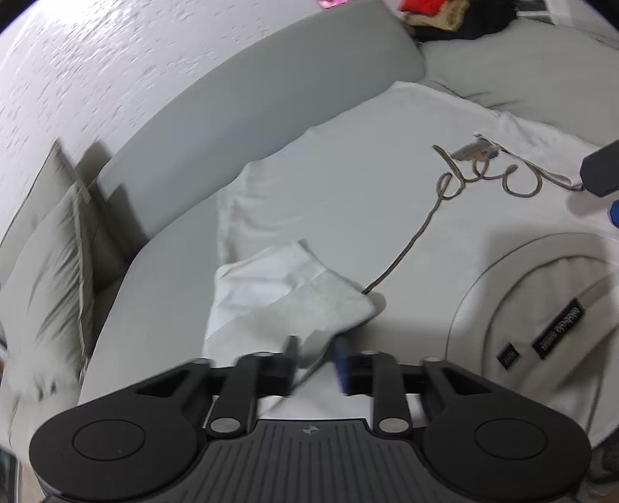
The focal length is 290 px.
In this image, the depth of the spot at x=317, y=150 is roughly 42.1 centimeters.
In this image, the depth of the spot at x=109, y=185 is roughly 57.9 centimeters.
Between the spot at x=268, y=93 and the spot at x=513, y=272, the one more in the foreground is the spot at x=513, y=272.
The spot at x=88, y=191 appears at a camera distance of 58.5 centimeters.
